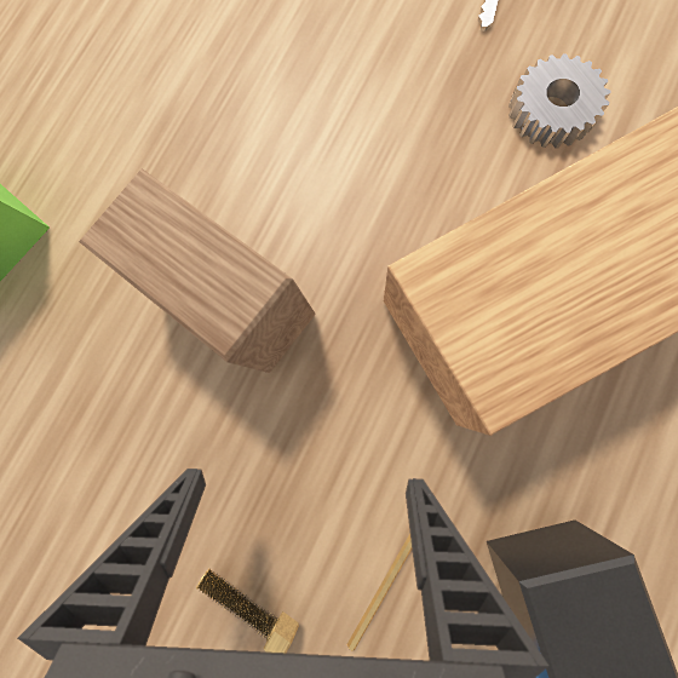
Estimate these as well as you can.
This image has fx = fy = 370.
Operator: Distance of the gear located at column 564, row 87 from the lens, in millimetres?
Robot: 163
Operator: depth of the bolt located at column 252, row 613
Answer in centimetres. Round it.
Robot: 14
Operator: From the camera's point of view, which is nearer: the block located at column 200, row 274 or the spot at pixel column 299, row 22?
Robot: block located at column 200, row 274
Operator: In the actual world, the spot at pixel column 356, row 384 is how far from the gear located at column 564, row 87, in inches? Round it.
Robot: 6
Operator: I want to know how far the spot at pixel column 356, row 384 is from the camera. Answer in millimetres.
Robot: 155
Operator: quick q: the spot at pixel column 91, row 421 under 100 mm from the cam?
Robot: no
